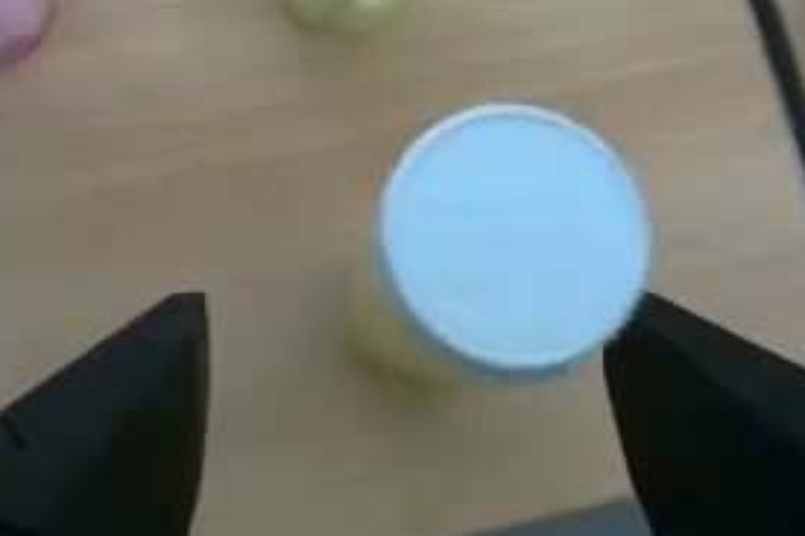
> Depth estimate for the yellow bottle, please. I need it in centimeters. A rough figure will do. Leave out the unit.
9
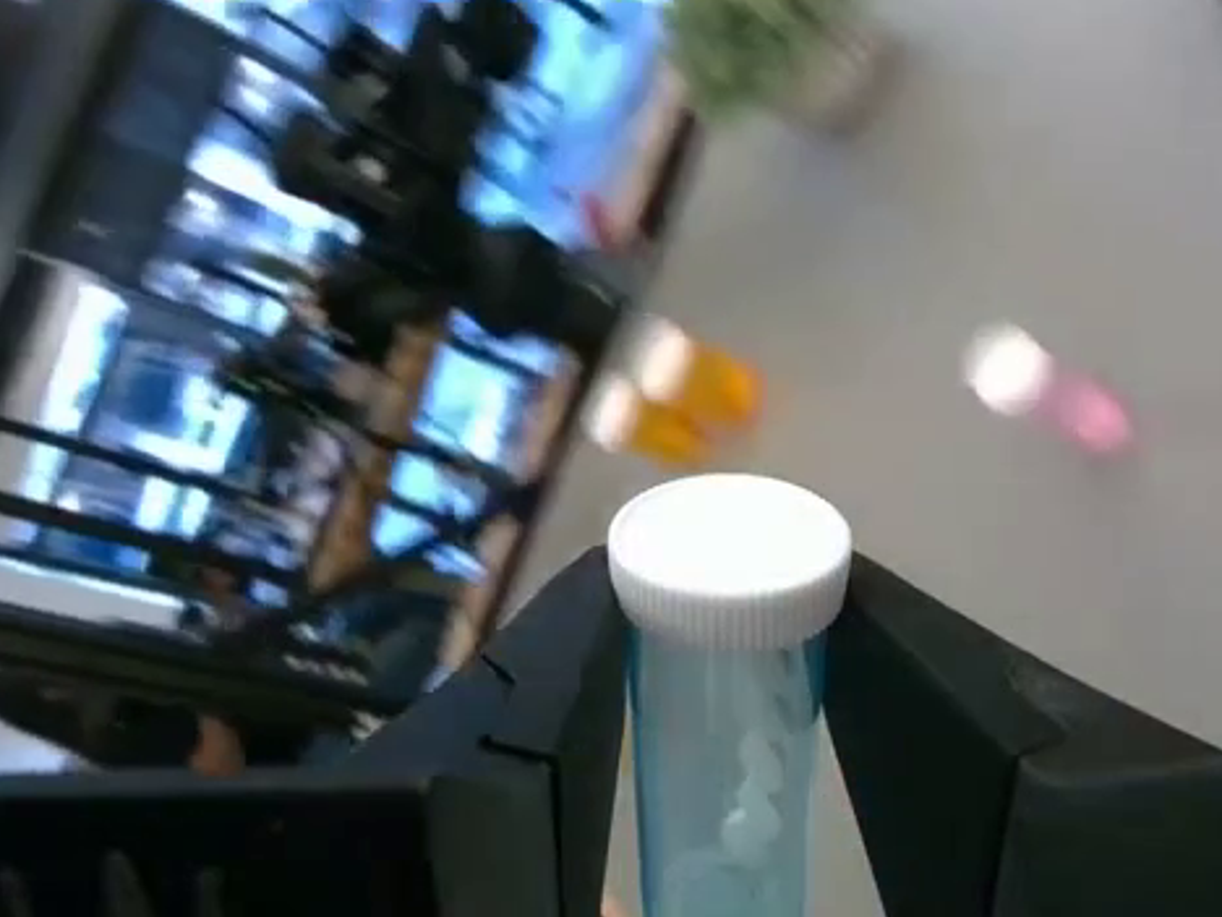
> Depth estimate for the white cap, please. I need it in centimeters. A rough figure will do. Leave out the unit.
9
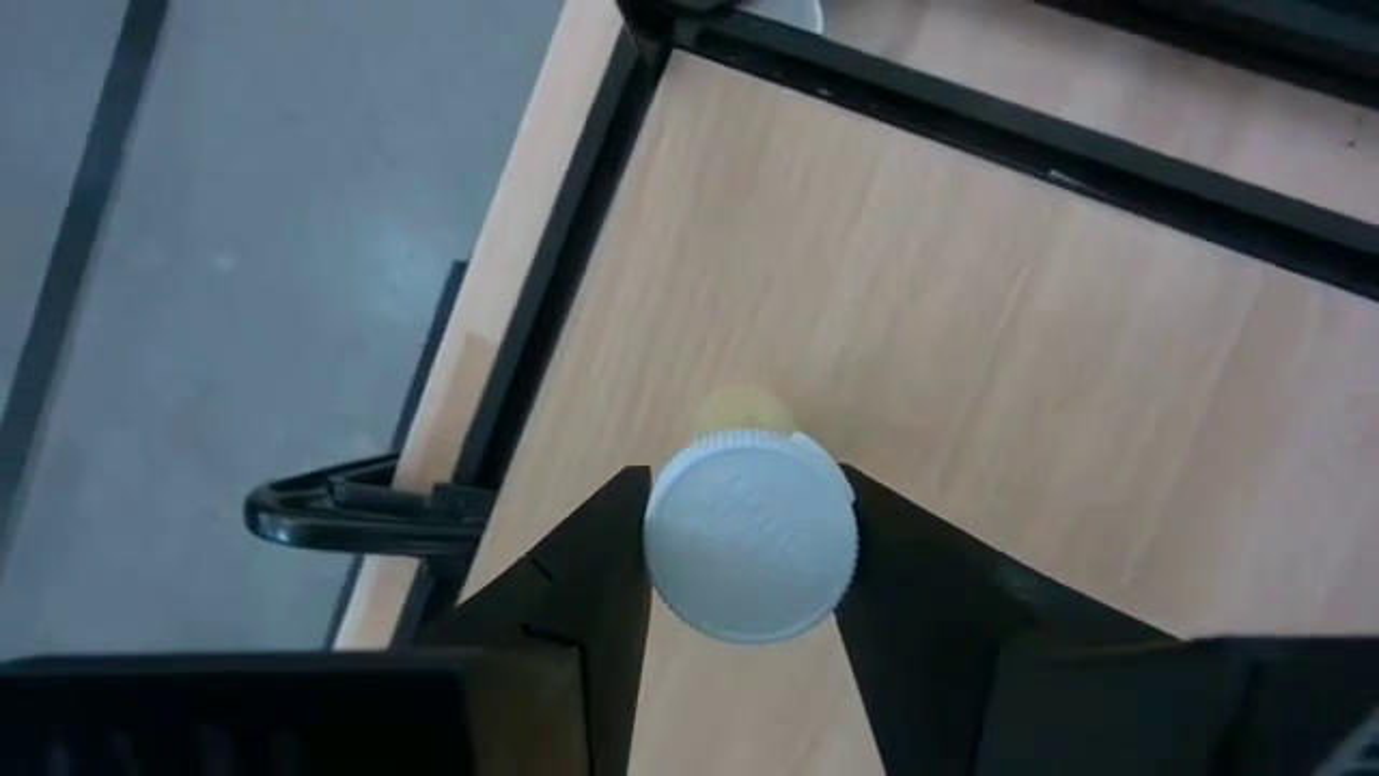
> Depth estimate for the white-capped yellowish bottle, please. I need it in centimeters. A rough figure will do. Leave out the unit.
9
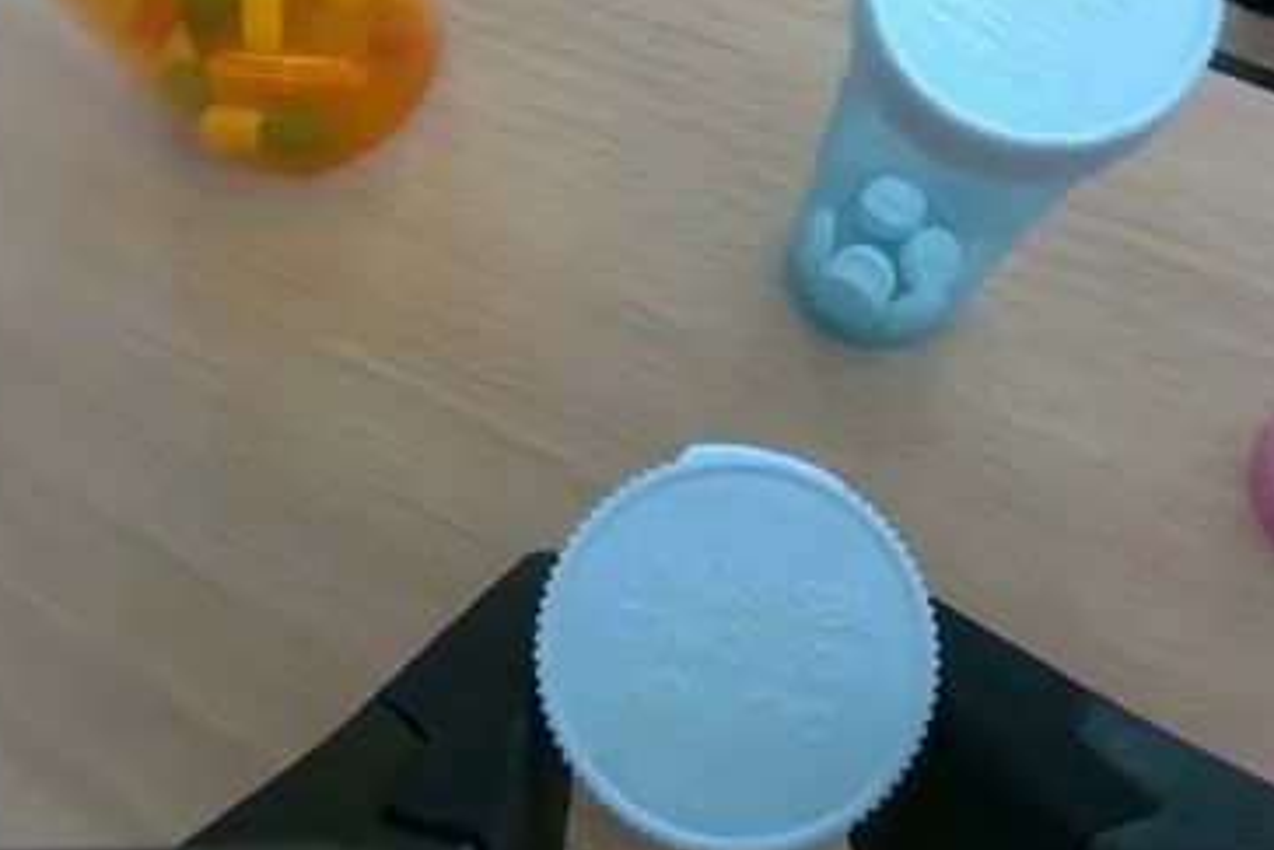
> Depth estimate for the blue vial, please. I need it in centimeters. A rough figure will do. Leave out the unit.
8
